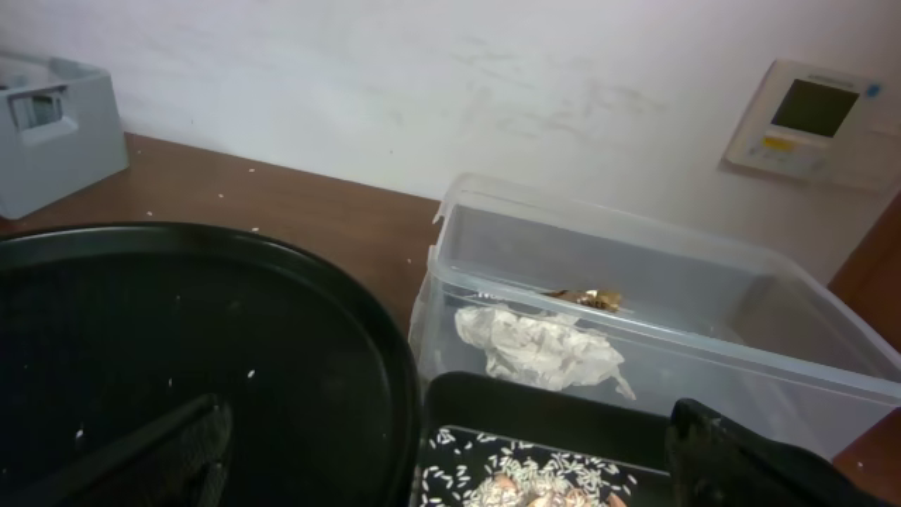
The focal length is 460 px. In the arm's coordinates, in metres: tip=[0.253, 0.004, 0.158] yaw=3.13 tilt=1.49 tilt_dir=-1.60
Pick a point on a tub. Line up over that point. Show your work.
Tub: pixel (789, 338)
Going straight down, the gripper lands: below the image
Error right in the image ~ 0.336 m
Error up in the image ~ 0.252 m
Image right, in the arm's axes = (cos(yaw), sin(yaw)) = (cos(3.13), sin(3.13)) = (-1.000, 0.012)
Image up, in the arm's axes = (-sin(yaw), cos(yaw)) = (-0.012, -1.000)
Move = error right * image right + error up * image up = 0.336 * (-1.000, 0.012) + 0.252 * (-0.012, -1.000) = (-0.339, -0.248) m
Target = tip + move = (0.253, 0.004) + (-0.339, -0.248) = (-0.086, -0.244) m
Distance to move = sqrt((-0.339)**2 + (-0.248)**2) = 0.420 m
Already lined up (within 0.02 m)? 0.420 >= 0.02, so no
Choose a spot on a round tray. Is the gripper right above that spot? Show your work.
Round tray: pixel (185, 338)
Going straight down, the gripper lands: below the image
Error right in the image ~ -0.153 m
Error up in the image ~ 0.180 m
Image right, in the arm's axes = (cos(yaw), sin(yaw)) = (cos(3.13), sin(3.13)) = (-1.000, 0.012)
Image up, in the arm's axes = (-sin(yaw), cos(yaw)) = (-0.012, -1.000)
Move = error right * image right + error up * image up = -0.153 * (-1.000, 0.012) + 0.180 * (-0.012, -1.000) = (0.151, -0.182) m
Target = tip + move = (0.253, 0.004) + (0.151, -0.182) = (0.404, -0.178) m
Distance to move = sqrt(0.151**2 + (-0.182)**2) = 0.236 m
Lined up (within 0.02 m)? 0.236 >= 0.02, so no
